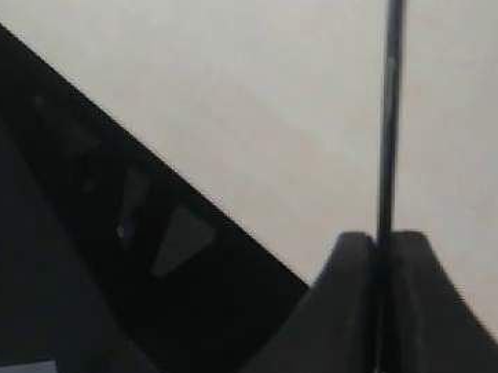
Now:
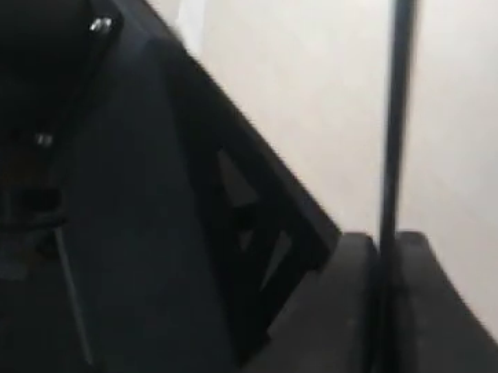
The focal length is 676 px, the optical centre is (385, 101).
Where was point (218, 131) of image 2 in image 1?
[19, 75]
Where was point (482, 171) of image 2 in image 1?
[241, 46]
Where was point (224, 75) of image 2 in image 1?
[5, 13]
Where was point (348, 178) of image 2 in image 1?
[131, 84]
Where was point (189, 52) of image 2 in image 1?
out of view
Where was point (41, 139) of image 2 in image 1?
out of view
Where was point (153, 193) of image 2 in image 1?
out of view
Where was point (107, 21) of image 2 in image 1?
out of view
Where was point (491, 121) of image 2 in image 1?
out of view
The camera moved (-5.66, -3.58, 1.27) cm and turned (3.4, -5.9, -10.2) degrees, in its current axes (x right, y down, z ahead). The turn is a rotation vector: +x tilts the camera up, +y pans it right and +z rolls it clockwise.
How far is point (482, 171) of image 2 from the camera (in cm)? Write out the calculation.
In image 1: (241, 46)
Lens distortion: small
Without the rotation = (241, 46) rotated by (-3.4, 5.9, 10.2) degrees = (321, 69)
Disparity in x = 321 - 482 = -161 px
Pixels from centre = 321 - 385 = -64 px
Depth = (focal length × move right - pixels from centre × move ahead) / disparity = (676 × (-5.66) - (-64) × 1.27) / (-161) = (-3826.16 - (-81.28)) / (-161) = -3744.88 / (-161) = 23.3 cm
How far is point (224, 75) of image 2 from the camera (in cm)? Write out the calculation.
In image 1: (5, 13)
Lens distortion: small
Without the rotation = (5, 13) rotated by (-3.4, 5.9, 10.2) degrees = (111, 1)
Disparity in x = 111 - 224 = -113 px
Pixels from centre = 111 - 385 = -274 px
Depth = (focal length × move right - pixels from centre × move ahead) / disparity = (676 × (-5.66) - (-274) × 1.27) / (-113) = (-3826.16 - (-347.98)) / (-113) = -3478.18 / (-113) = 30.8 cm
